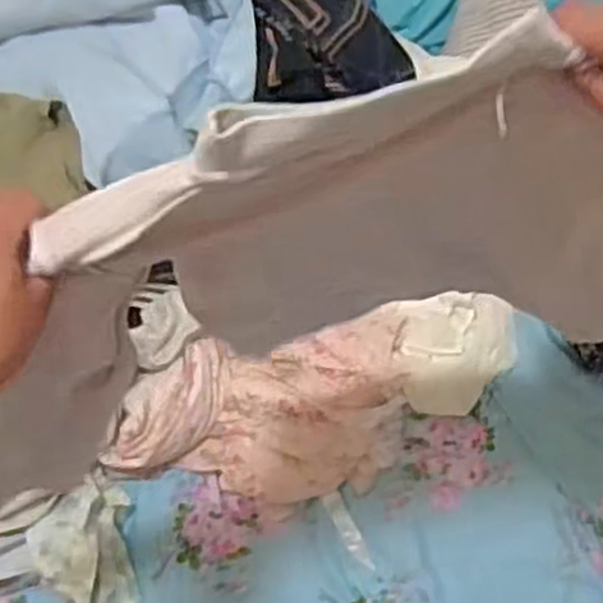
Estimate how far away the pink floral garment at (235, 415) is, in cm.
96.3
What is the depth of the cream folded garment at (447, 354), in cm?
102.2
